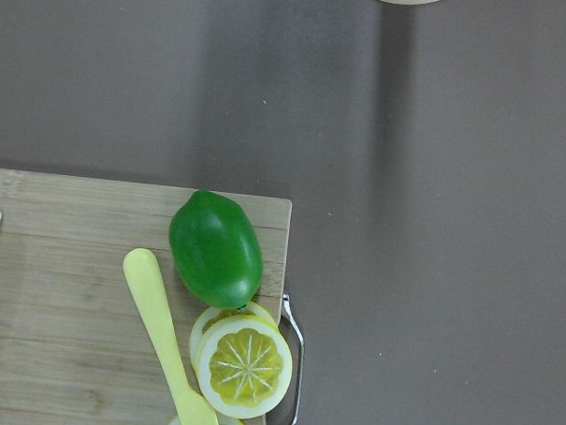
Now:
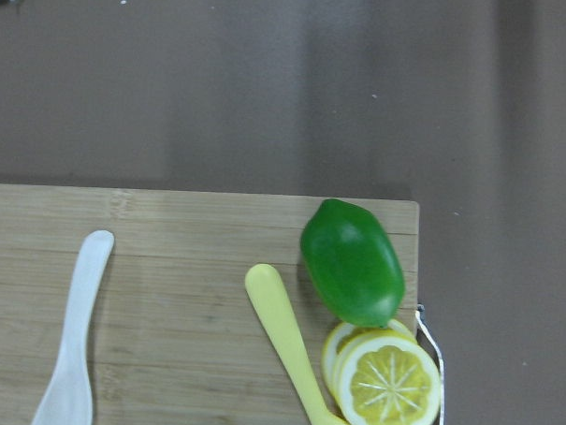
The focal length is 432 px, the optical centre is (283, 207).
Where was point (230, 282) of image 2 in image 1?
[111, 264]
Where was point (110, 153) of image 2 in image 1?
[10, 135]
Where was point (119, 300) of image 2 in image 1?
[2, 274]
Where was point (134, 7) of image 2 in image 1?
[47, 2]
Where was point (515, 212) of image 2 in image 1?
[380, 217]
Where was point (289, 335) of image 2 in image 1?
[160, 316]
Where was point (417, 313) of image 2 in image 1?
[282, 301]
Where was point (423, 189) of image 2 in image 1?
[301, 190]
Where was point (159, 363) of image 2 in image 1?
[36, 337]
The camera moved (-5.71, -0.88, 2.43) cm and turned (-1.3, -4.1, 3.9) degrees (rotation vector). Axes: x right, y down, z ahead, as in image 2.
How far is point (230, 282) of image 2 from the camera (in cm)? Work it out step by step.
In image 1: (111, 264)
Lens distortion: small
With the camera's turn undone = (111, 264) rotated by (1.3, 4.1, -3.9) degrees = (150, 263)
Parallax in x = 150 - 230 = -80 px
Pixels from centre = 150 - 283 = -133 px
Depth = (focal length * move right - pixels from centre * move ahead) / parallax = (432 * (-5.71) - (-133) * 2.43) / (-80) = (-2466.72 - (-323.19)) / (-80) = -2143.53 / (-80) = 26.8 cm
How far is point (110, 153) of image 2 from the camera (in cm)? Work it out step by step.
In image 1: (10, 135)
Lens distortion: small
With the camera's turn undone = (10, 135) rotated by (1.3, 4.1, -3.9) degrees = (46, 145)
Parallax in x = 46 - 110 = -64 px
Pixels from centre = 46 - 283 = -237 px
Depth = (focal length * move right - pixels from centre * move ahead) / parallax = (432 * (-5.71) - (-237) * 2.43) / (-64) = (-2466.72 - (-575.91)) / (-64) = -1890.81 / (-64) = 29.5 cm
